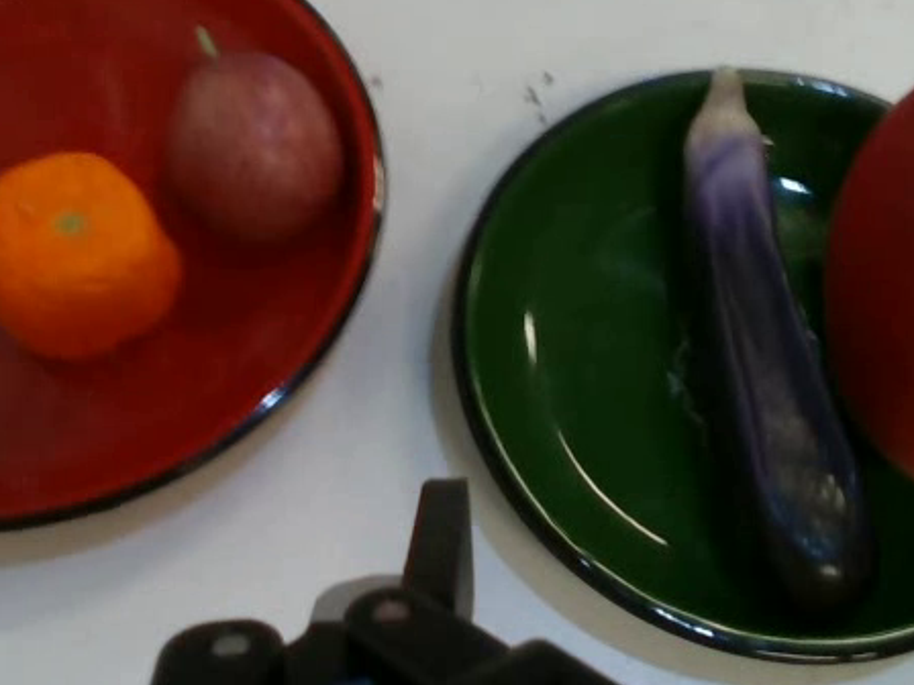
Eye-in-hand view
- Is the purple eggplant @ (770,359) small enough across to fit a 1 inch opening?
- Nope.
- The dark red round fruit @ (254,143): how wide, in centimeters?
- I'd estimate 5.8 centimeters.
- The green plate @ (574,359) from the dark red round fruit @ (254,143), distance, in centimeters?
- About 13.6 centimeters, straight-line.
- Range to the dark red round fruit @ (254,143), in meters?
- Close to 0.415 meters.
